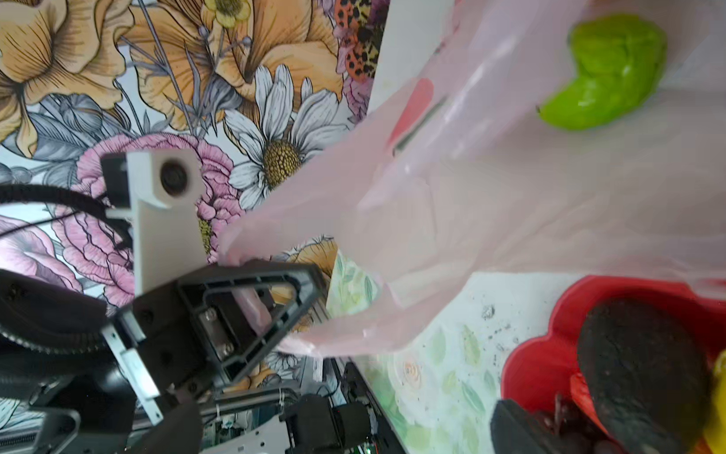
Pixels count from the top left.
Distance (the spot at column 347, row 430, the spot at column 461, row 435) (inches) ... 7.4
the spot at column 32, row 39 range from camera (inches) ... 15.5
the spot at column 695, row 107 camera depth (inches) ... 8.1
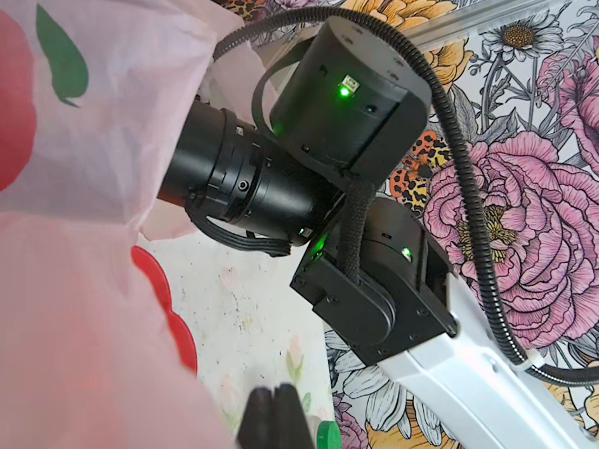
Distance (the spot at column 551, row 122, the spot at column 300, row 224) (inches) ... 26.7
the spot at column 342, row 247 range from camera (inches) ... 8.7
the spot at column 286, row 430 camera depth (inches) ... 3.1
